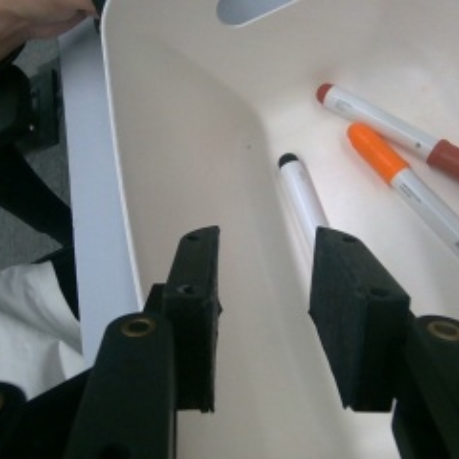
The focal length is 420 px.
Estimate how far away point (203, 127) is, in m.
0.255
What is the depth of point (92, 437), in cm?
5.0
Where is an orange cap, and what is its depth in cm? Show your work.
Pixel: (373, 148)
Opposite edges: (350, 125), (397, 173)
Size in the image = √((397 − 350)² + (173 − 125)²) = 67 px
True size ≈ 4.4 cm
Distance from the camera = focal length × true size ÷ size in the image = 420 × 4.4 ÷ 67 = 27.6 cm
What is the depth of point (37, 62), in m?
1.464
